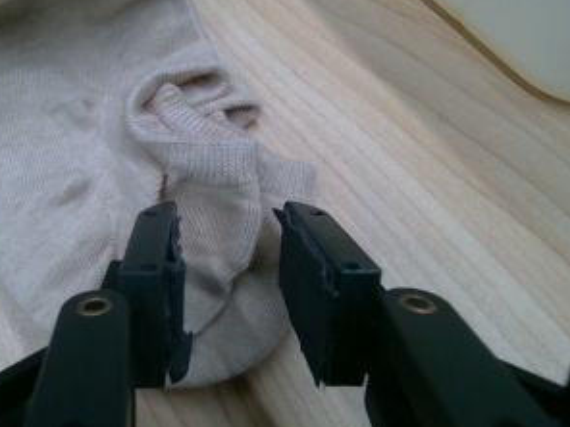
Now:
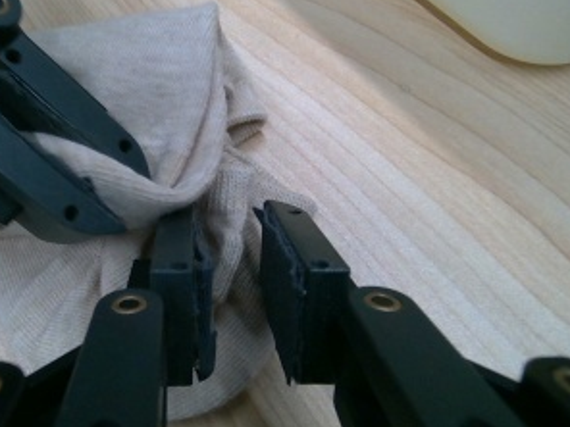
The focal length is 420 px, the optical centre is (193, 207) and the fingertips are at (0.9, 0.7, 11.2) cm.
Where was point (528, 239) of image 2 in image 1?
[564, 279]
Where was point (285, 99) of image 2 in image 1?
[325, 119]
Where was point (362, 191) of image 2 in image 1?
[400, 219]
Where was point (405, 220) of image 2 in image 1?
[441, 250]
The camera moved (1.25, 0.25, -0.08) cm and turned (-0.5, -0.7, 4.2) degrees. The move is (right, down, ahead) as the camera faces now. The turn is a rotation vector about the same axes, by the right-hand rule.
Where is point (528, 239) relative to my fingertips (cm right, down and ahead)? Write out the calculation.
Same point in image 1: (564, 279)
Lens distortion: small
Without the rotation = (564, 279) rotated by (0.5, 0.7, -4.2) degrees = (577, 248)
Disparity in x = 577 - 528 = 49 px
Pixels from centre = 577 - 193 = 384 px
Depth = (focal length × move right - pixels from centre × move ahead) / disparity = (420 × 1.25 - 384 × (-0.08)) / 49 = (525 - (-30.72)) / 49 = 555.72 / 49 = 11.3 cm
Right of the camera = (x - centre x) × depth / focal length = (528 - 193) × 11.3 / 420 = 9.0 cm
Down from the camera = (y - centre y) × depth / focal length = (239 - 207) × 11.3 / 420 = 0.9 cm
From the fingertips = (right, down, depth) - fingertips = (9.0, 0.9, 11.3) - (0.9, 0.7, 11.2) = (8.1, 0.2, 0.1) cm
Would the fingertips close on that exact spot? no
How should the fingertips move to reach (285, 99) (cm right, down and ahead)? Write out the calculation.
Same point in image 1: (325, 119)
Lens distortion: small
Without the rotation = (325, 119) rotated by (0.5, 0.7, -4.2) degrees = (324, 105)
Disparity in x = 324 - 285 = 39 px
Pixels from centre = 324 - 193 = 131 px
Depth = (focal length × move right - pixels from centre × move ahead) / disparity = (420 × 1.25 - 131 × (-0.08)) / 39 = (525 - (-10.48)) / 39 = 535.48 / 39 = 13.7 cm
Right of the camera = (x - centre x) × depth / focal length = (285 - 193) × 13.7 / 420 = 3.0 cm
Down from the camera = (y - centre y) × depth / focal length = (99 - 207) × 13.7 / 420 = -3.5 cm
From the fingertips = (right, down, depth) - fingertips = (3.0, -3.5, 13.7) - (0.9, 0.7, 11.2) = (2.1, -4.2, 2.5) cm
Would the fingertips close on that exact spot? no
